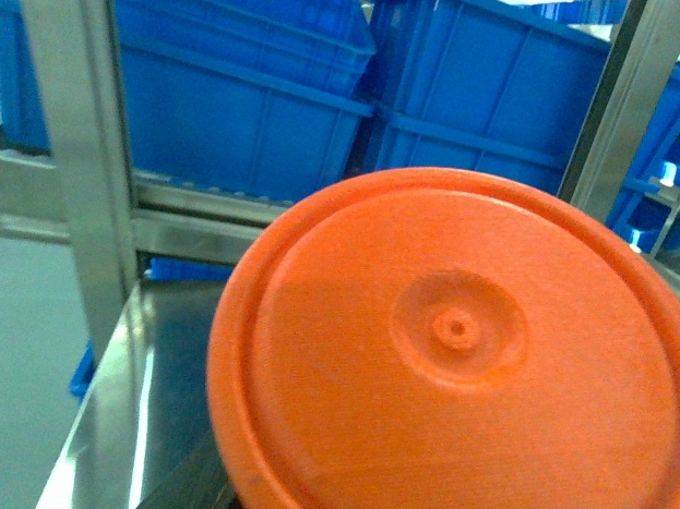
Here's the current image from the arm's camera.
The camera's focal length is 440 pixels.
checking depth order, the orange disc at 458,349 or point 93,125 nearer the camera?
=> the orange disc at 458,349
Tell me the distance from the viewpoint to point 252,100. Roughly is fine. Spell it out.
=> sixty centimetres
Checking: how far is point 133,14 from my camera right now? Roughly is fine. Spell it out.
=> fifty-four centimetres
